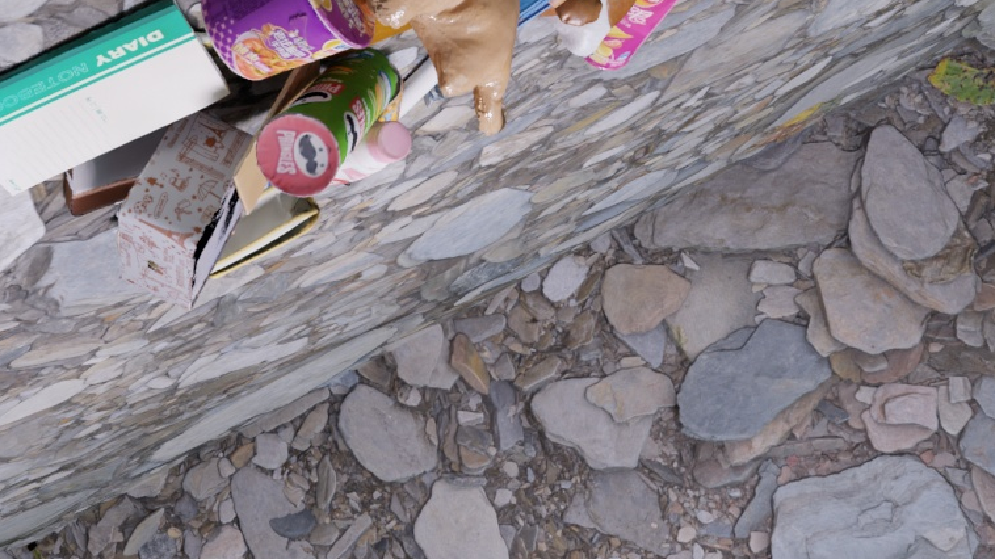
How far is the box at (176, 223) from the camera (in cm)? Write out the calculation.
Opposite edges: (233, 126), (135, 287)
Actual size across the view ≈ 17.7 cm
Apparent size = √((233 − 135)² + (287 − 126)²) = 188 px
Focal length ≈ 1200 px
Depth = focal length × actual size / apparent size = 1200 × 17.7 / 188 = 113.0 cm
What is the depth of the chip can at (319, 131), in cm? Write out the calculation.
Opposite edges: (388, 57), (268, 184)
Actual size across the view ≈ 15.5 cm
Apparent size = √((388 − 268)² + (184 − 57)²) = 175 px
Depth = focal length × actual size / apparent size = 1200 × 15.5 / 175 = 106.3 cm
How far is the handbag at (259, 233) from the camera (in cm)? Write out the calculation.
Opposite edges: (214, 266), (320, 210)
Actual size across the view ≈ 15.2 cm
Apparent size = √((320 − 214)² + (266 − 210)²) = 120 px
Depth = focal length × actual size / apparent size = 1200 × 15.2 / 120 = 152.0 cm
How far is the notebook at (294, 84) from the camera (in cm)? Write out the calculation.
Opposite edges: (308, 64), (244, 213)
Actual size across the view ≈ 15.0 cm
Apparent size = √((308 − 244)² + (213 − 64)²) = 162 px
Depth = focal length × actual size / apparent size = 1200 × 15.0 / 162 = 111.1 cm
